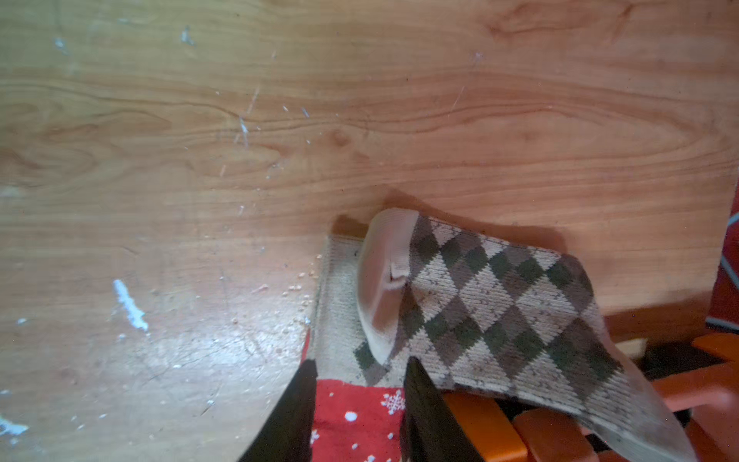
> So how far away from us is the spot at (x=463, y=241) in this picture (millimeters)? Number only.
144
> So how far away from us is the spot at (x=384, y=79) in this picture (millimeters)? Number only.
130
> So how far away from us is the spot at (x=330, y=143) in this picture (millimeters)? Number only.
132
> So how far away from us is the spot at (x=376, y=439) in this picture (millimeters)? Number only.
161
> So how far away from us is the spot at (x=532, y=258) in this picture (millimeters)? Number only.
146
> So how far away from us is the spot at (x=398, y=217) in this picture (millimeters)? Number only.
137
> Estimate the distance between the camera and the spot at (x=424, y=225). (in millimeters) Number only.
139
